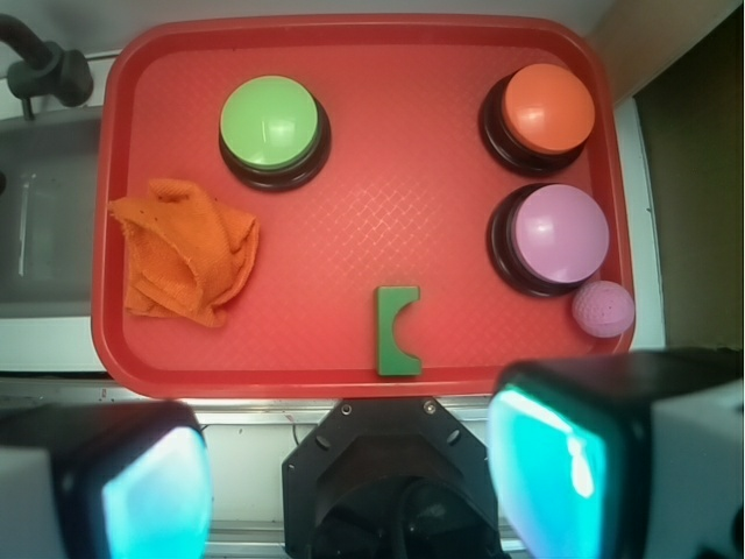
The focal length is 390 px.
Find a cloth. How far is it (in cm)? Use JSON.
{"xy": [186, 252], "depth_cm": 27.0}
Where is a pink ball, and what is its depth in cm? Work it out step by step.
Location: (602, 309)
Edges: (572, 309), (634, 309)
Apparent span = 634 - 572 = 62 px
Actual span ≈ 4.2 cm
Distance = focal length * actual span / apparent span = 390 * 4.2 / 62 = 26.4 cm
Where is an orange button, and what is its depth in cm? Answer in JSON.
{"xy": [548, 106], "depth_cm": 27.7}
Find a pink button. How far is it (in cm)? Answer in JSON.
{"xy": [560, 233], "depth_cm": 26.2}
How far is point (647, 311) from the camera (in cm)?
30.1
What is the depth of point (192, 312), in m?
0.279
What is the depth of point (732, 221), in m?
0.247
